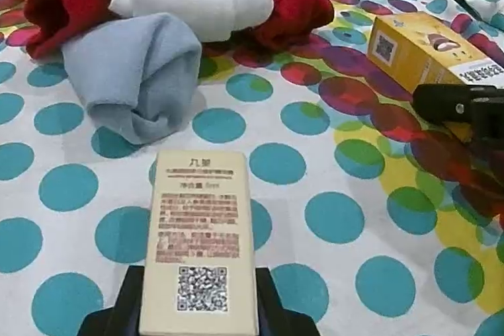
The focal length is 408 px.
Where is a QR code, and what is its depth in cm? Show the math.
Position in the image: (203, 289)
Edges: (177, 289), (227, 289)
Apparent size = 227 - 177 = 50 px
Real size ≈ 1.2 cm
Depth = focal length · real size / apparent size = 408 · 1.2 / 50 = 9.8 cm
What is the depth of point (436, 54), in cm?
18.5
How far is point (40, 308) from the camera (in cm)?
12.1
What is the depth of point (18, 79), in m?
0.209
